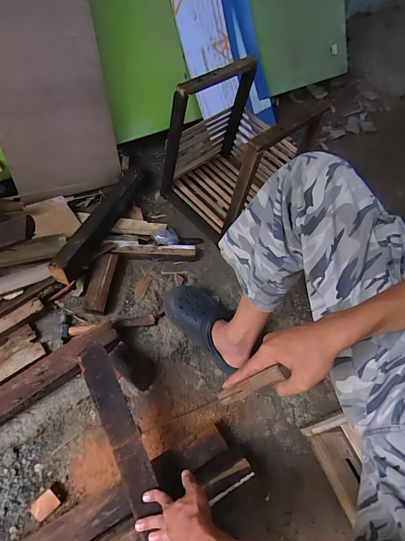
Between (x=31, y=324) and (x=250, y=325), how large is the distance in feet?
1.816

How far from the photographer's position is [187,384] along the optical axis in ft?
2.630

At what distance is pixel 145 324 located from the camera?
0.843 m

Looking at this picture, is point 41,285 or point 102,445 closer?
point 102,445

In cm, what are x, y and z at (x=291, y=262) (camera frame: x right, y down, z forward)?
(16.0, -1.3, 59.5)

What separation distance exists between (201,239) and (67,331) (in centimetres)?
48.8

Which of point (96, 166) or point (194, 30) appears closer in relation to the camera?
point (96, 166)

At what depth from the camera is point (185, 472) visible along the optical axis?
1.818 ft

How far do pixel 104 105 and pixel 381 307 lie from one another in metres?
0.958

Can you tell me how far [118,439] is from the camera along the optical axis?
1.924ft

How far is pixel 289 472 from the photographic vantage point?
72.5 cm

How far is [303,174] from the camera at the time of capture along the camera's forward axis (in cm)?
51.6

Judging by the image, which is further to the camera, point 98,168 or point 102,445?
point 98,168

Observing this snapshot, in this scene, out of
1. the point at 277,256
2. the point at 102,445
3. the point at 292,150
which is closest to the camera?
the point at 277,256

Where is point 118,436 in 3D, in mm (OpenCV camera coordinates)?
(-160, 311, 588)

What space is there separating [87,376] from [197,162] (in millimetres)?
810

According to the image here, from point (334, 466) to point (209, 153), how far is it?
981 millimetres

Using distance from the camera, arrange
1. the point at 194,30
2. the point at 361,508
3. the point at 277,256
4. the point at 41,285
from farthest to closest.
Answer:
the point at 194,30
the point at 41,285
the point at 277,256
the point at 361,508

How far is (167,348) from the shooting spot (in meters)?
0.836

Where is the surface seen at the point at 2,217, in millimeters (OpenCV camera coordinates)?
(-553, -145, 856)

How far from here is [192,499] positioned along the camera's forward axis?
48.1 centimetres

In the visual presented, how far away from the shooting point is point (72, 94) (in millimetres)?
909

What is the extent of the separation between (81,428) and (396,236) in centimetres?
72.9
